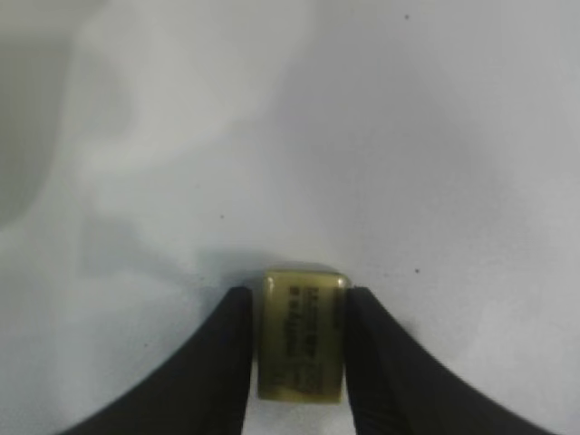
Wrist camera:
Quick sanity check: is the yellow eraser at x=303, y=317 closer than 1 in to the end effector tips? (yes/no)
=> yes
